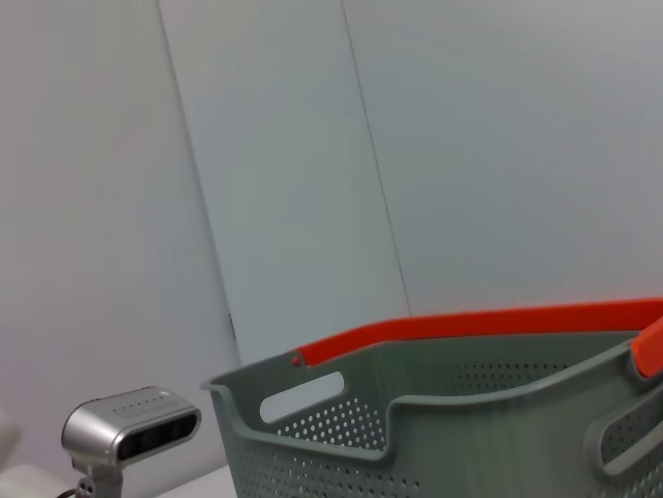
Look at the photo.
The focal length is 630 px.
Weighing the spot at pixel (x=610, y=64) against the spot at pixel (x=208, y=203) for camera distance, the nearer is the spot at pixel (x=610, y=64).
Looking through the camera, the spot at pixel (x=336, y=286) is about 828 mm away.
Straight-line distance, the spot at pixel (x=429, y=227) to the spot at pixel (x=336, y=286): 184 mm.
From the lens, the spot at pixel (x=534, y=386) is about 334 mm away.
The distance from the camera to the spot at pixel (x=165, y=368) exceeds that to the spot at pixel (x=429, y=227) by 266 mm.
